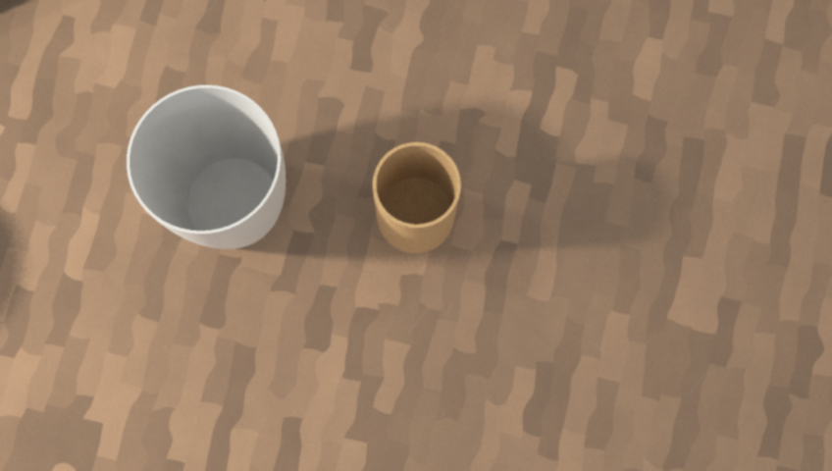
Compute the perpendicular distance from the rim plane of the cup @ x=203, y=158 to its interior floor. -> 9 cm.
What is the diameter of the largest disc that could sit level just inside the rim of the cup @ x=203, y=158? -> 7 cm.
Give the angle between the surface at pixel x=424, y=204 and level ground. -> 0°.
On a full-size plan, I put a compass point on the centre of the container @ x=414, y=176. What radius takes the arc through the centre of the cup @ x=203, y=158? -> 10 cm.
